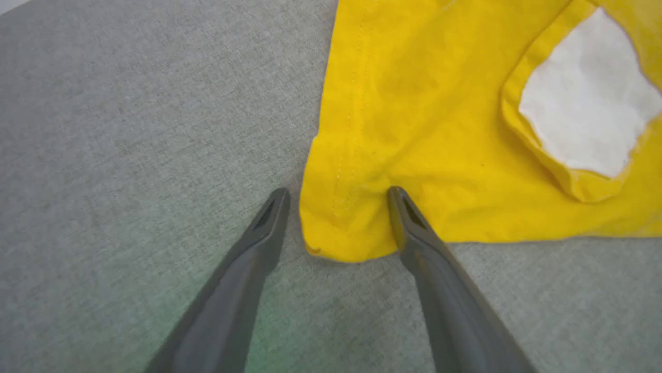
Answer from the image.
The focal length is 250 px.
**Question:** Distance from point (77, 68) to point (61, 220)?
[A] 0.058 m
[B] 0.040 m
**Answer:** [A] 0.058 m

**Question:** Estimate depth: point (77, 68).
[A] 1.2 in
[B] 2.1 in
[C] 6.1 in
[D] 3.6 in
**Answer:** [D] 3.6 in

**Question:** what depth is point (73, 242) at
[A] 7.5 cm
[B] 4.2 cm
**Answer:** [A] 7.5 cm

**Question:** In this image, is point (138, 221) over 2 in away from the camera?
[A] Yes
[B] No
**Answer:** [A] Yes

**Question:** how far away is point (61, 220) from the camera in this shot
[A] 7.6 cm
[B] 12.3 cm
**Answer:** [A] 7.6 cm

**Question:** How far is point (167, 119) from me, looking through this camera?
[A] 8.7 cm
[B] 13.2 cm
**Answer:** [A] 8.7 cm

